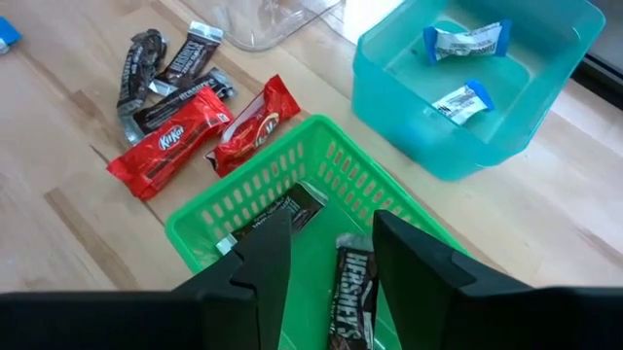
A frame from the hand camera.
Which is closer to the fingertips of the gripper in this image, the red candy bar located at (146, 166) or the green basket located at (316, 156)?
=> the green basket
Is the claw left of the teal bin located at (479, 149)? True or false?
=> true
